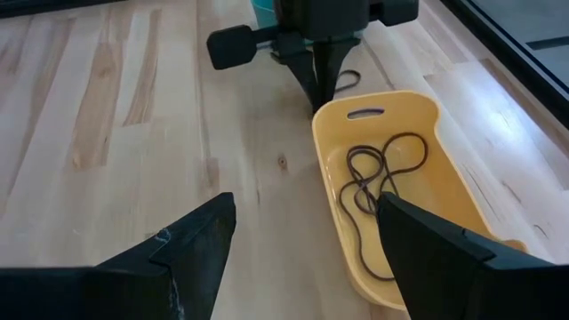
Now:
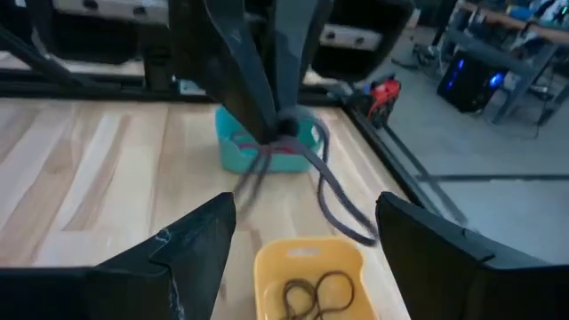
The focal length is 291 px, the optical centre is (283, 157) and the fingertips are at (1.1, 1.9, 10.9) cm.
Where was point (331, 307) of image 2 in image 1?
[401, 168]
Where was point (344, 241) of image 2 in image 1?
[414, 93]
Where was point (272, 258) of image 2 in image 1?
[331, 121]
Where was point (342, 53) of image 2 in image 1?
out of view
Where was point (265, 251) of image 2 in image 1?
[323, 112]
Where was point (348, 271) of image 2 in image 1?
[420, 130]
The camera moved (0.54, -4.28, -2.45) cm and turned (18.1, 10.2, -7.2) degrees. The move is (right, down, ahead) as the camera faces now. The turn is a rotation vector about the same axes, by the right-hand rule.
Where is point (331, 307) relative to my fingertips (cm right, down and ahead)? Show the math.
Match in image 1: (401, 168)
Lens distortion: small
Corrected for the turn = (401, 168) rotated by (-18.1, -10.2, 7.2) degrees = (342, 273)
Parallax in y = 273 - 307 = -34 px
Pixels from centre = 273 - 157 = 116 px
Depth = (focal length * move down - pixels from centre * move ahead) / parallax = (291 * (-4.28) - 116 * (-2.45)) / (-34) = (-1245.48 - (-284.2)) / (-34) = -961.28 / (-34) = 28.3 cm
Right of the camera ~ 4.8 cm
Down from the camera ~ 14.7 cm
From the fingertips = (right, down, depth) - fingertips = (4.8, 14.7, 28.3) - (1.1, 1.9, 10.9) = (3.7, 12.8, 17.4) cm
If I closed now, would that point be between the fingertips? no
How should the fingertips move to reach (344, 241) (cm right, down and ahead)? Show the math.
Match in image 1: (414, 93)
Lens distortion: small
Corrected for the turn = (414, 93) rotated by (-18.1, -10.2, 7.2) degrees = (355, 200)
Parallax in y = 200 - 241 = -41 px
Pixels from centre = 200 - 157 = 43 px
Depth = (focal length * move down - pixels from centre * move ahead) / parallax = (291 * (-4.28) - 43 * (-2.45)) / (-41) = (-1245.48 - (-105.35)) / (-41) = -1140.13 / (-41) = 27.8 cm
Right of the camera = (x - centre x) * depth / focal length = (344 - 283) * 27.8 / 291 = 5.8 cm
Down from the camera = (y - centre y) * depth / focal length = (241 - 157) * 27.8 / 291 = 8.0 cm
From the fingertips = (right, down, depth) - fingertips = (5.8, 8.0, 27.8) - (1.1, 1.9, 10.9) = (4.7, 6.1, 16.9) cm
If I closed now, would that point be between the fingertips? no
